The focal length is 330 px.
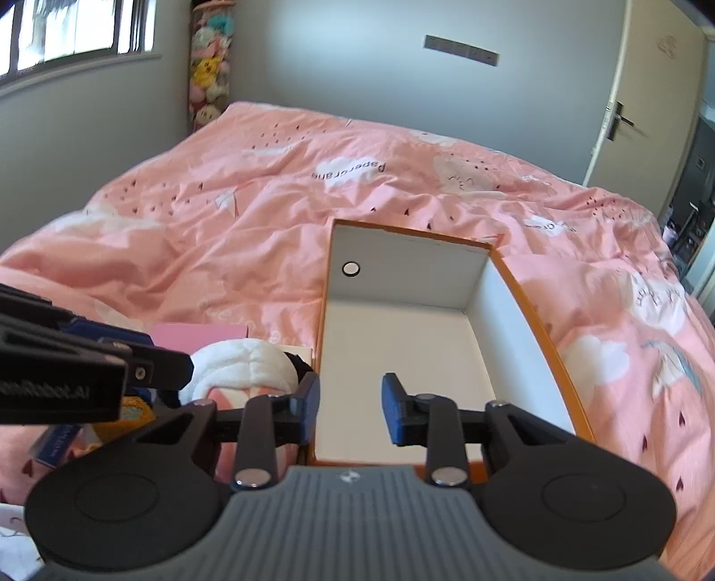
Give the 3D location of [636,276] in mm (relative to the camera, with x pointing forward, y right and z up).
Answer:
(479, 560, 46)

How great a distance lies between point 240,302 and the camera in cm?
40.2

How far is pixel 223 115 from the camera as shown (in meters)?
0.99

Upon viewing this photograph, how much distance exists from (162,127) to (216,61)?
51.6 centimetres

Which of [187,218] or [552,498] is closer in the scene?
[552,498]

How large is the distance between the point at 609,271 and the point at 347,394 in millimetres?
517

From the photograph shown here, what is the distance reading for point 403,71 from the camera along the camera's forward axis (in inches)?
62.53

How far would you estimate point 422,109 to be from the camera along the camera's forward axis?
1.71 meters

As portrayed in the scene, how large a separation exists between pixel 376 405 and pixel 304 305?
0.16 m

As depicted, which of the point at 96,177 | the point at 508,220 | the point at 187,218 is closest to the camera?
the point at 187,218

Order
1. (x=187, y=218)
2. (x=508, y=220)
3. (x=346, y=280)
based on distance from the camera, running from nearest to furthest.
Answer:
(x=346, y=280)
(x=187, y=218)
(x=508, y=220)

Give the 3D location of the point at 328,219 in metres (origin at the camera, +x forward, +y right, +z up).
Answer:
(0.580, -0.040, 0.143)

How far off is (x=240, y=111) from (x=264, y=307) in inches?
37.47

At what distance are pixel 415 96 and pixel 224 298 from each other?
1.83m

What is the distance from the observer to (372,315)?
444mm

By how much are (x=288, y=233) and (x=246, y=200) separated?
0.16 metres

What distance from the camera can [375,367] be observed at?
0.38m

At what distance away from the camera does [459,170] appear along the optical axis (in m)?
0.85

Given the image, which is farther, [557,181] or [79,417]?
[557,181]

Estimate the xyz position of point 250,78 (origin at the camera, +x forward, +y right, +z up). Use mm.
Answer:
(1714, -638, 1403)

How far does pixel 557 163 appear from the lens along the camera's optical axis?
1.68 m

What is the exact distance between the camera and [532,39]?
49.98 inches
